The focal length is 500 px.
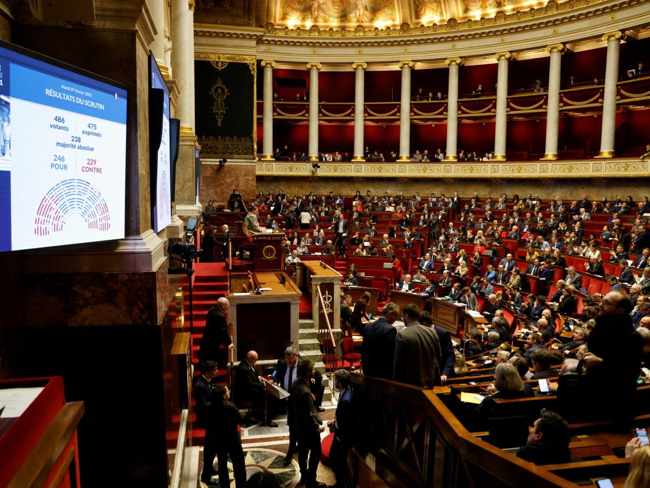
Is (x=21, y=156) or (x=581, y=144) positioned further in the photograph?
(x=581, y=144)

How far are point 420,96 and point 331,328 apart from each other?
2091 cm

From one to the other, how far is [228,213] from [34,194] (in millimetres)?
17535

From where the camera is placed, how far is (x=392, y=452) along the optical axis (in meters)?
4.55

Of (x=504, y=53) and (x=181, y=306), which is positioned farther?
(x=504, y=53)

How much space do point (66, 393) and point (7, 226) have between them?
4.49 feet

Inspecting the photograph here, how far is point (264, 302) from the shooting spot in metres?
10.3

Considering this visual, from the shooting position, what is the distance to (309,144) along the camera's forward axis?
28.7 m

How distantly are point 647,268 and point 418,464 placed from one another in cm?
887

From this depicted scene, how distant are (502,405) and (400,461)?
100 centimetres

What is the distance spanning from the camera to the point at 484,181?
25.8 meters

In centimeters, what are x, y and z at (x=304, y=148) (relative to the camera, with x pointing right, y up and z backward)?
(-134, 609, -3221)

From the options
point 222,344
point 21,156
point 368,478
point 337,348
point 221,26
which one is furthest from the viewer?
point 221,26

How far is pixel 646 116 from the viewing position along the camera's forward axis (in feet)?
81.6

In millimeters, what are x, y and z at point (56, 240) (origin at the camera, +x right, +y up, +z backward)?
(-1470, 17, -2750)

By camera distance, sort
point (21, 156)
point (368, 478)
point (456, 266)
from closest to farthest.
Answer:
point (21, 156)
point (368, 478)
point (456, 266)

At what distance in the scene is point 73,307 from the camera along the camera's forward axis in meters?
3.22

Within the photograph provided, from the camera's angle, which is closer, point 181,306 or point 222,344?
point 181,306

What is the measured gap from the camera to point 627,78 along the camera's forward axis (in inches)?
909

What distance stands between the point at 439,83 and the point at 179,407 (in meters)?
29.5

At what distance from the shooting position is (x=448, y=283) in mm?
14452

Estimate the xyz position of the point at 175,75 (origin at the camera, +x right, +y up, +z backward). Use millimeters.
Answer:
(-2899, 3276, -9754)

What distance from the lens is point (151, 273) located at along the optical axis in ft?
10.9
